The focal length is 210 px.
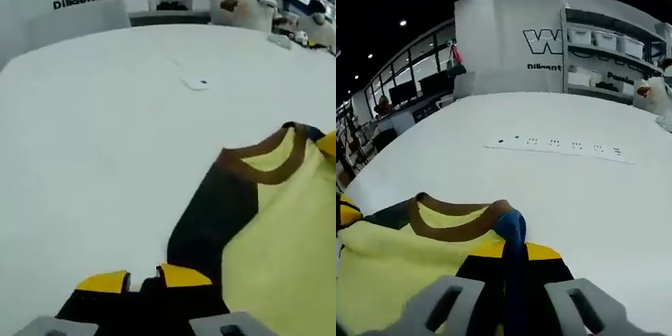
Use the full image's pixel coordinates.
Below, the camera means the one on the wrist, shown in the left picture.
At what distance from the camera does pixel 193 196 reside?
17.9cm

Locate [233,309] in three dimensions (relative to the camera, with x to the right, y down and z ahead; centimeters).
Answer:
(4.9, 9.4, 11.3)

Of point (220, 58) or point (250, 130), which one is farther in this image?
point (220, 58)

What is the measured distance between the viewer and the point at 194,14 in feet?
5.387

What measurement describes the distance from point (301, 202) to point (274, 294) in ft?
0.312

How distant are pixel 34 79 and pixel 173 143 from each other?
0.379 meters

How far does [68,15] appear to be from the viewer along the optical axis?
0.650 m

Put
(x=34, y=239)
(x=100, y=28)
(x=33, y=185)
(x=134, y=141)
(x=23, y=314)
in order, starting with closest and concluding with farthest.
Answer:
(x=23, y=314), (x=34, y=239), (x=33, y=185), (x=134, y=141), (x=100, y=28)

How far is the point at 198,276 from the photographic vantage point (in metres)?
0.095

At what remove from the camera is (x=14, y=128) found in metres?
0.246

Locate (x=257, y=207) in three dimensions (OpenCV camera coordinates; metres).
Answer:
(0.079, 0.033, 0.168)

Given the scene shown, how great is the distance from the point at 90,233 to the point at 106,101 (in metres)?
0.202

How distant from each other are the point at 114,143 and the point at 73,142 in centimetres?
5.2

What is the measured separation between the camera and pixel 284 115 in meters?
0.282

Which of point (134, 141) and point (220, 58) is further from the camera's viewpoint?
point (220, 58)

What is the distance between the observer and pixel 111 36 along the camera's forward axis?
0.590 m

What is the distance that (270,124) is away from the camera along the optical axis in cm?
26.1
